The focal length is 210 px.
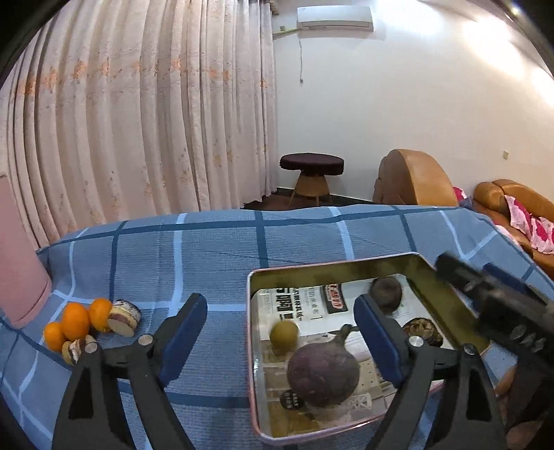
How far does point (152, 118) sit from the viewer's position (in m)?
0.87

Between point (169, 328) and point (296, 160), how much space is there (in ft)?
6.40

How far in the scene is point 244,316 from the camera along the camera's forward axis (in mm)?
205

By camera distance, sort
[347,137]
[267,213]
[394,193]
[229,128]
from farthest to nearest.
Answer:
[347,137] → [229,128] → [394,193] → [267,213]

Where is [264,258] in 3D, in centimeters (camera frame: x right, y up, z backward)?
(-1.7, -2.3, -24.6)

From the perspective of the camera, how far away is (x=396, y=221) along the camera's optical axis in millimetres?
273

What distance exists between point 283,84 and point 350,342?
2554mm

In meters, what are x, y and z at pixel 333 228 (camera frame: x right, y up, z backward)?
(0.068, 0.012, -0.263)

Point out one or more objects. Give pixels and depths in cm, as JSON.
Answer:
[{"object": "dark round fruit", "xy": [387, 293], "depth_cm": 19.3}, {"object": "small yellow-green fruit", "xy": [285, 333], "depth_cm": 16.3}, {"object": "large dark purple fruit", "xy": [322, 376], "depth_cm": 10.6}, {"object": "brown armchair", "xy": [416, 177], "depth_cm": 95.0}, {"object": "stool", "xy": [312, 173], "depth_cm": 191.1}, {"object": "shallow metal tin", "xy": [250, 346], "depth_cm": 12.8}]

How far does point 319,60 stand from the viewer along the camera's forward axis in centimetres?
166.8

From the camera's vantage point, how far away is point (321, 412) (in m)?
0.12

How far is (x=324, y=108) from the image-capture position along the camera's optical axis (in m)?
1.98

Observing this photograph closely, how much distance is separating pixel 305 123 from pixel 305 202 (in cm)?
94.6

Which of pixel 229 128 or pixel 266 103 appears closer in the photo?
pixel 229 128

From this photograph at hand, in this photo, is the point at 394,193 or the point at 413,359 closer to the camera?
the point at 413,359

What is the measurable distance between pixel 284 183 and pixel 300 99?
41.03 inches

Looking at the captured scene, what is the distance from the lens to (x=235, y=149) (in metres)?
1.69

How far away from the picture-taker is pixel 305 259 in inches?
9.69
